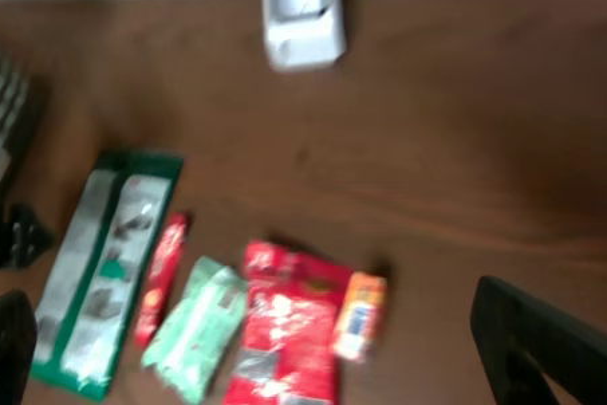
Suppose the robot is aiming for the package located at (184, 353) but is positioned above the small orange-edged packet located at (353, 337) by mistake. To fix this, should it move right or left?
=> Left
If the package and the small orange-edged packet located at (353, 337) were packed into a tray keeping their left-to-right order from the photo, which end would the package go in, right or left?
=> Left
